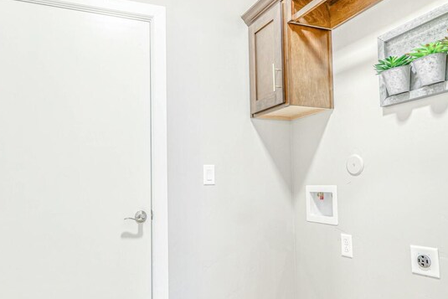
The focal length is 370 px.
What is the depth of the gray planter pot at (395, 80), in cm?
166.5
